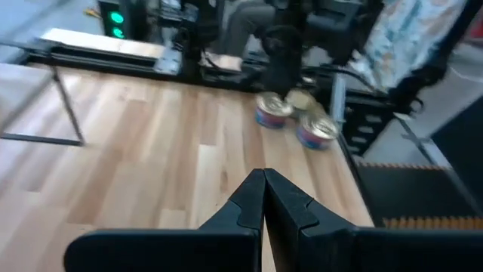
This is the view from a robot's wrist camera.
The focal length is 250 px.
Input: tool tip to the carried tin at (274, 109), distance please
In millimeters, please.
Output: About 448mm
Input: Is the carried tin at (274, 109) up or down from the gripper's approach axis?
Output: Down
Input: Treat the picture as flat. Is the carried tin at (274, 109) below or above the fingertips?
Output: Above
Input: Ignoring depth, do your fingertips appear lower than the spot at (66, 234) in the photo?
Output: No
